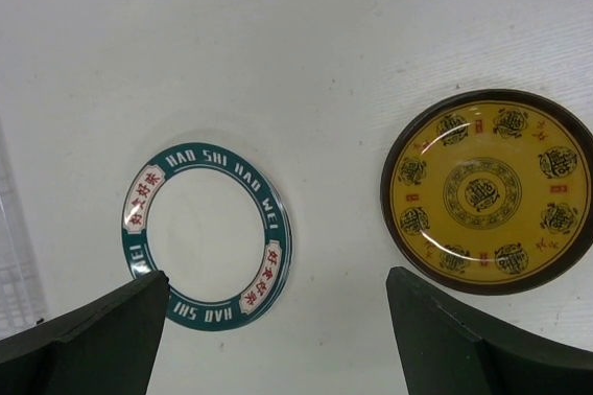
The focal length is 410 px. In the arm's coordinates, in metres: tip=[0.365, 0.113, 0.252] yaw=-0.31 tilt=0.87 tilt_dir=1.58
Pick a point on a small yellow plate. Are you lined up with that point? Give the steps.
Small yellow plate: pixel (496, 181)
Going straight down, the gripper lands at: (376, 229)
Error right in the image ~ 0.092 m
Error up in the image ~ 0.039 m
Image right, in the arm's axes = (cos(yaw), sin(yaw)) = (cos(-0.31), sin(-0.31)) = (0.952, -0.305)
Image up, in the arm's axes = (-sin(yaw), cos(yaw)) = (0.305, 0.952)
Move = error right * image right + error up * image up = 0.092 * (0.952, -0.305) + 0.039 * (0.305, 0.952) = (0.099, 0.009) m
Target = tip + move = (0.365, 0.113) + (0.099, 0.009) = (0.464, 0.122) m
Length of the move = sqrt(0.099**2 + 0.009**2) = 0.099 m
Lined up (within 0.02 m)? 0.099 >= 0.02, so no
